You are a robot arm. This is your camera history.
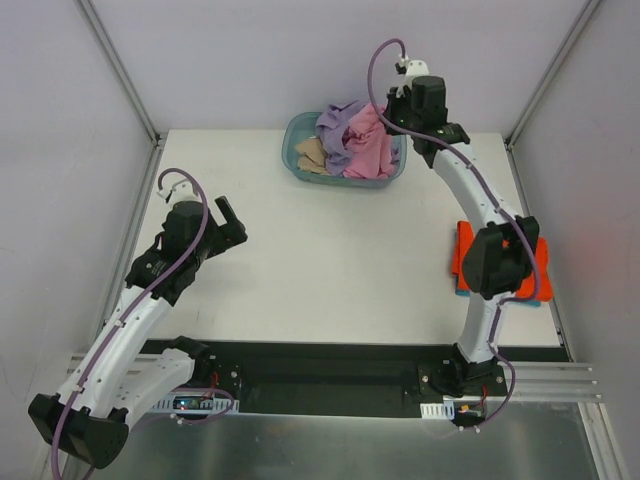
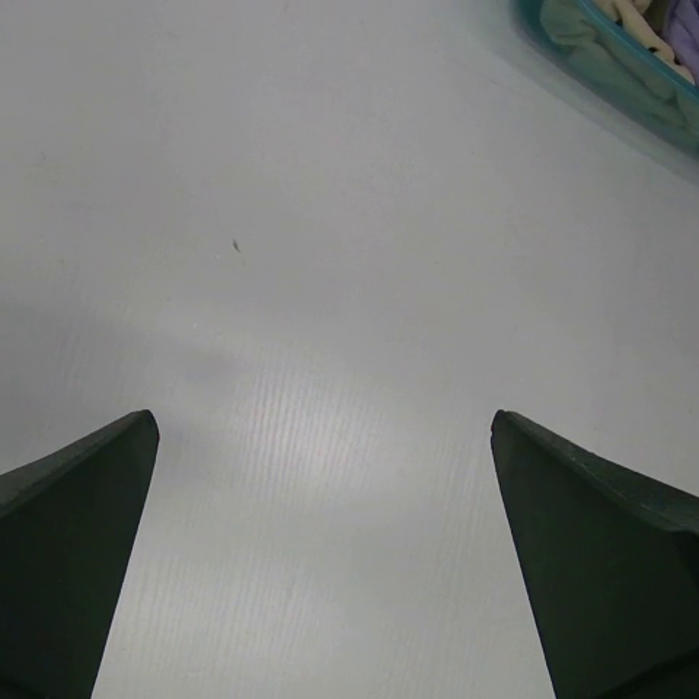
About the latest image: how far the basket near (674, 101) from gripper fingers 0.407 m in a straight line.
